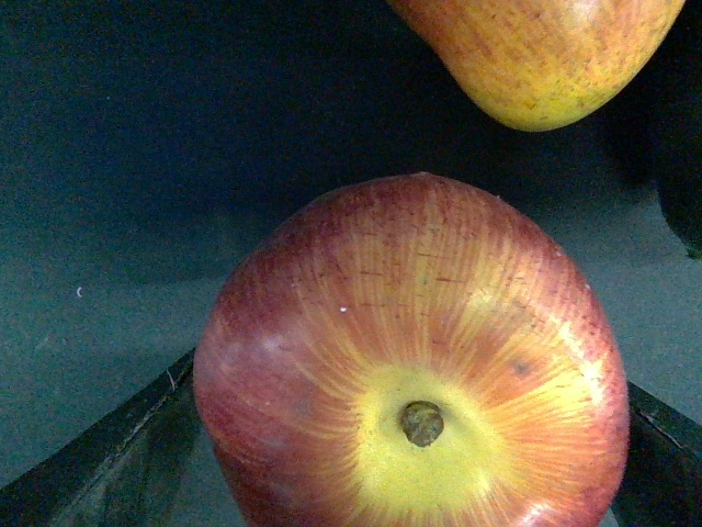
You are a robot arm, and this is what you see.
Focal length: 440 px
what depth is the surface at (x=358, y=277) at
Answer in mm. roughly 61 millimetres
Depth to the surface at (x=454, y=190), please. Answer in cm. roughly 6.7 centimetres
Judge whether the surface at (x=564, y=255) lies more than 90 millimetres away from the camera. no
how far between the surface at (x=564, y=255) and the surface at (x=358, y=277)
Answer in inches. roughly 1.3 inches
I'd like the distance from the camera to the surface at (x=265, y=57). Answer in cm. roughly 12.0 centimetres
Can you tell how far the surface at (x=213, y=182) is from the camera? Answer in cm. roughly 12.3 centimetres
